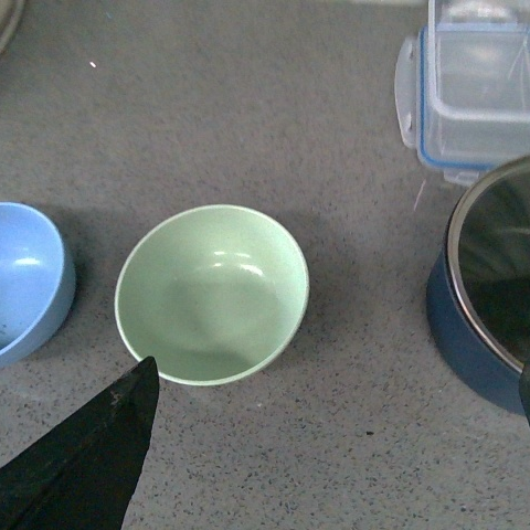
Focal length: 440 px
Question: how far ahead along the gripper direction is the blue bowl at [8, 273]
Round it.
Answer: 0.24 m

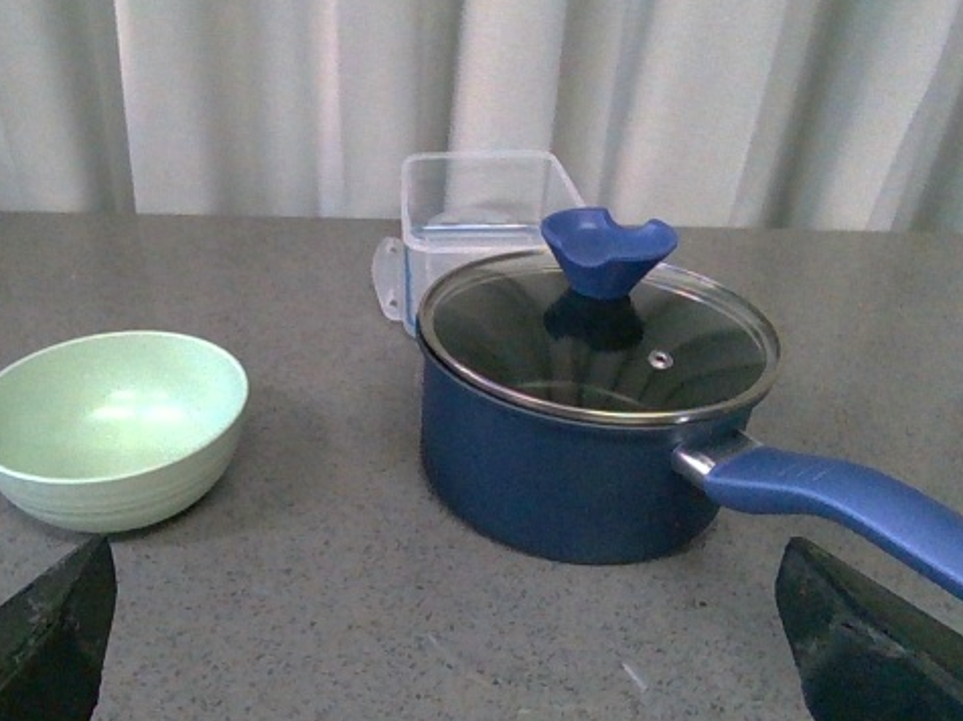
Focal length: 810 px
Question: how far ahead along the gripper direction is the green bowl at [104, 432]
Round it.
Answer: 0.30 m

